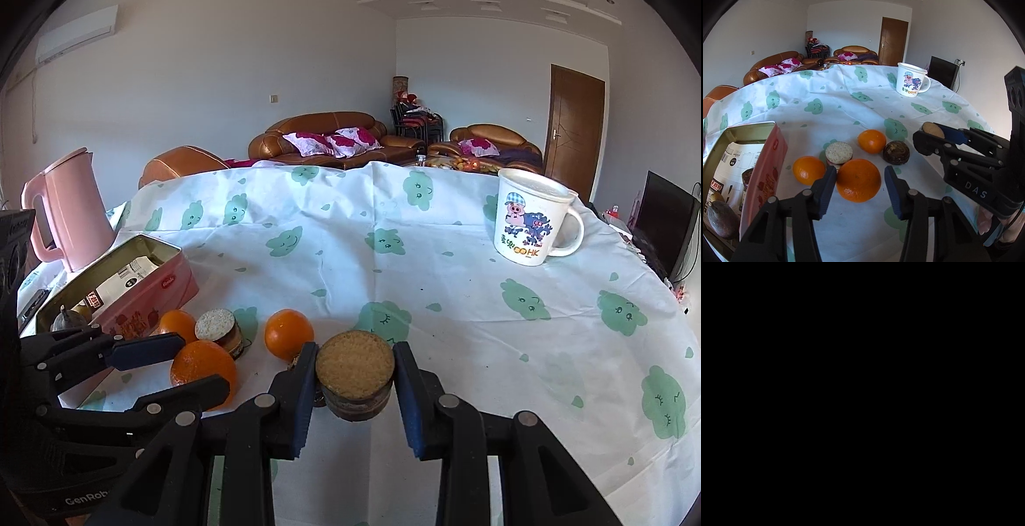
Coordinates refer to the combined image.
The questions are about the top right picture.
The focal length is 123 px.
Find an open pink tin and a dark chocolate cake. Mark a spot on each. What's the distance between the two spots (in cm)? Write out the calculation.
Open pink tin: at (763, 175), depth ≈ 9.9 cm
Dark chocolate cake: at (896, 152), depth ≈ 15.8 cm
Gap across the image ≈ 15.5 cm
Depth gap = 15.8 − 9.9 = 5.9 cm
Total distance = √(gap across the image² + depth gap²) = √(15.5² + 5.9²) = 16.6 cm
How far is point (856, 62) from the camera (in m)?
2.61
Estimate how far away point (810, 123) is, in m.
0.22
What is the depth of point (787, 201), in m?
0.07
